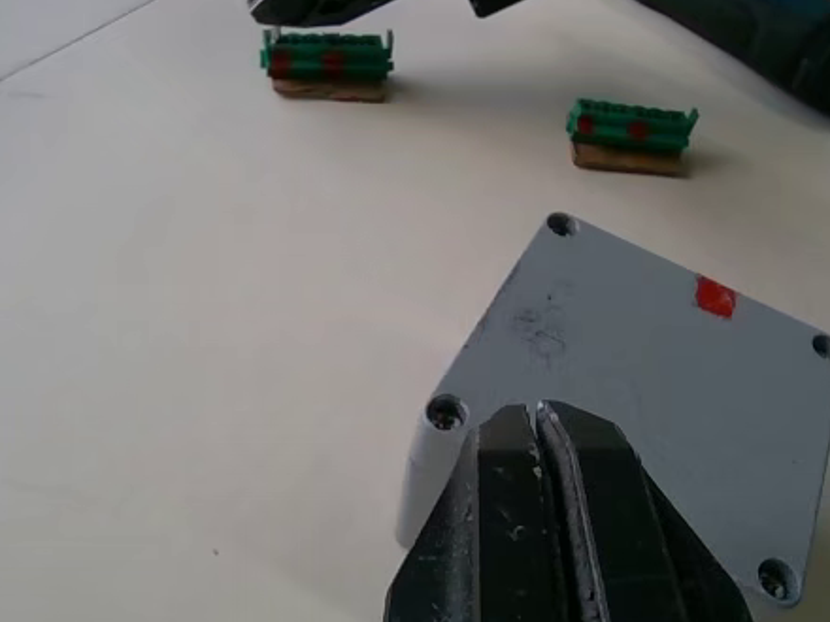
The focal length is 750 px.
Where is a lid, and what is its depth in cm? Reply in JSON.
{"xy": [651, 376], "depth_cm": 16.0}
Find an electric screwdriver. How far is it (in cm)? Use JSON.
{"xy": [744, 8], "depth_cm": 32.0}
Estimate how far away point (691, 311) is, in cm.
17.2
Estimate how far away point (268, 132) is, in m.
0.266
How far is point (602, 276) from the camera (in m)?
0.174
